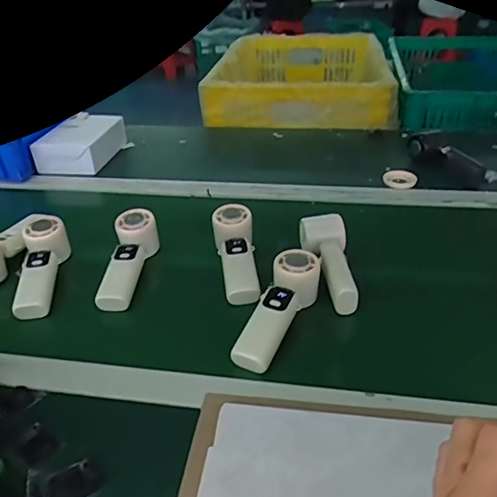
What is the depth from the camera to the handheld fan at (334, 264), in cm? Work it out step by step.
Edge pixels: (320, 214), (340, 315)
Physical size across the view ≈ 13.3 cm
Size in the image = √((340 - 320)² + (315 - 214)²) = 103 px
Focal length ≈ 470 px
Depth = focal length × physical size / size in the image = 470 × 13.3 / 103 = 60.7 cm
